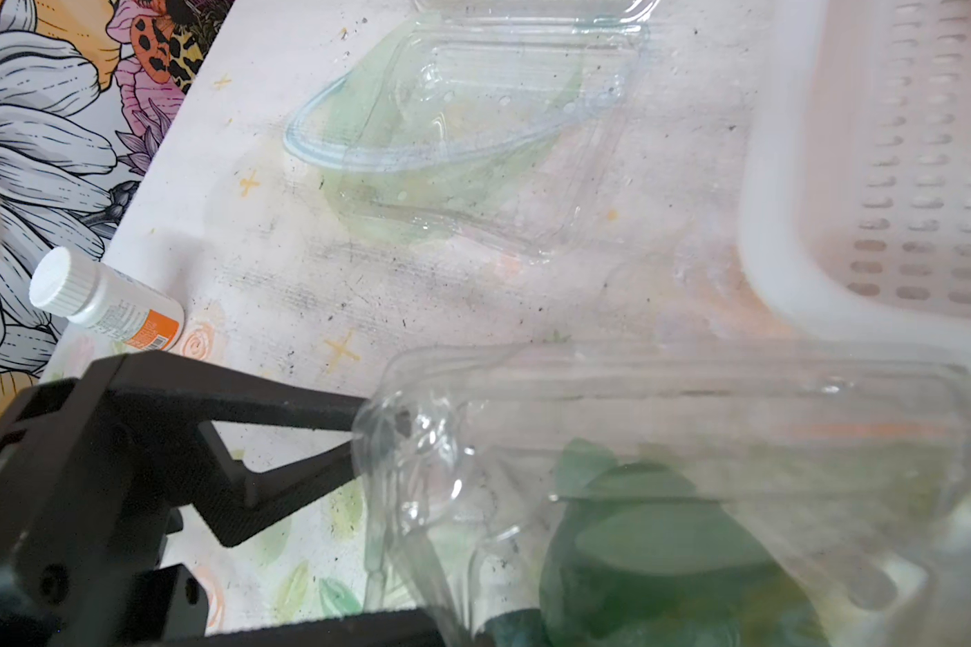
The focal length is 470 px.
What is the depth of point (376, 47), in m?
0.36
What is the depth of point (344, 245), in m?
0.32
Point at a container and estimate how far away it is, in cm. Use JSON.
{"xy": [463, 135], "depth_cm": 30.2}
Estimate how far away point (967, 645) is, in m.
0.16
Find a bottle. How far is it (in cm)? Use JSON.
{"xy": [81, 290], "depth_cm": 29.5}
